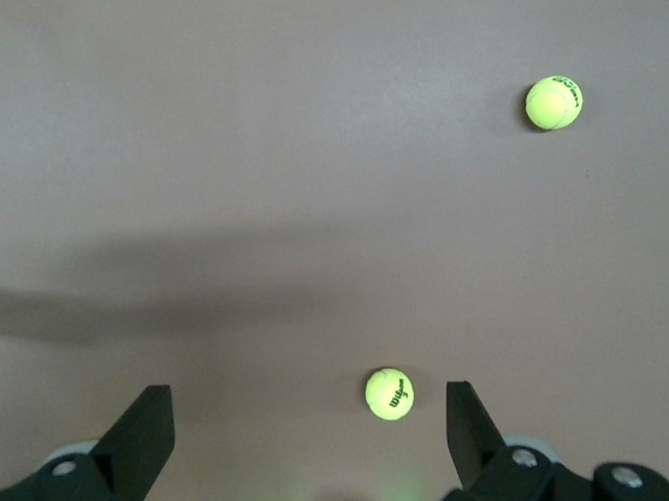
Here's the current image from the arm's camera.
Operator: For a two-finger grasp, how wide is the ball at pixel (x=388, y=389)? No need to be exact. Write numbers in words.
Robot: Sixty-five millimetres.
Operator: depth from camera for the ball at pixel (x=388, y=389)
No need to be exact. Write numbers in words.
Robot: Six hundred forty-one millimetres.
